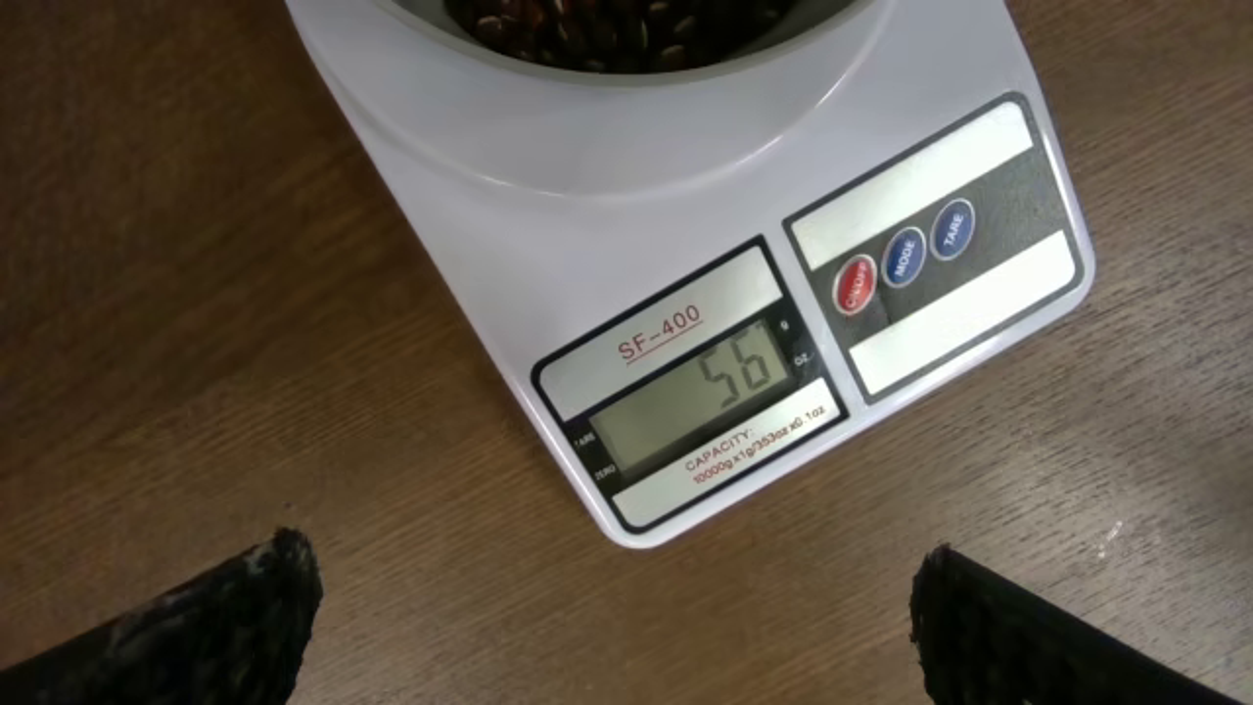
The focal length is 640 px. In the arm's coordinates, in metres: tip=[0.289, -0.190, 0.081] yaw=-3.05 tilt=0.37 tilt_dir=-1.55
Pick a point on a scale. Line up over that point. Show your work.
Scale: at (746, 241)
Going straight down, the gripper lands at: (615, 458)
Offset right in the picture ≈ 0.032 m
Offset up in the picture ≈ 0.056 m
Picture right, in the arm's axes = (cos(yaw), sin(yaw)) = (cos(-3.05), sin(-3.05)) = (-0.996, -0.091)
Picture up, in the arm's axes = (-sin(yaw), cos(yaw)) = (0.091, -0.996)
Move = offset right × picture right + offset up × picture up = 0.032 × (-0.996, -0.091) + 0.056 × (0.091, -0.996) = (-0.027, -0.059) m
New position = tip + move = (0.289, -0.190) + (-0.027, -0.059) = (0.262, -0.249) m
Length of the move = √((-0.027)² + (-0.059)²) = 0.065 m
Lined up already (within 0.02 m)? 0.065 ≥ 0.02, so no
